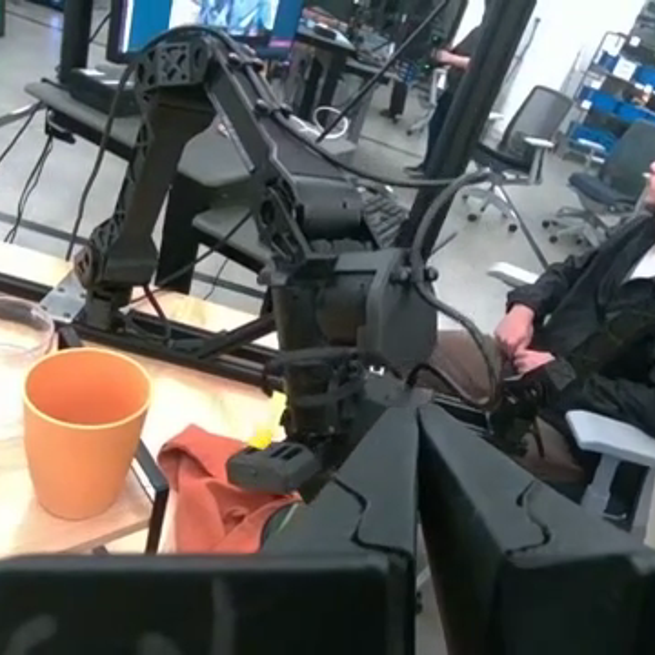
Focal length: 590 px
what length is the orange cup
Probably 12.0 cm.

